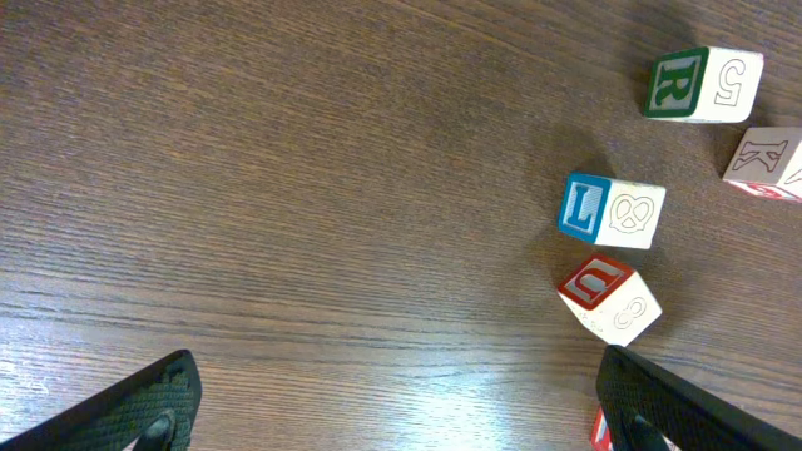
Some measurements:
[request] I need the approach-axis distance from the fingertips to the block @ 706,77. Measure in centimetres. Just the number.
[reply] 11.5
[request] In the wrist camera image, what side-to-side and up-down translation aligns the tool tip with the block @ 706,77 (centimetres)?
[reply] right by 13.3, up by 5.4
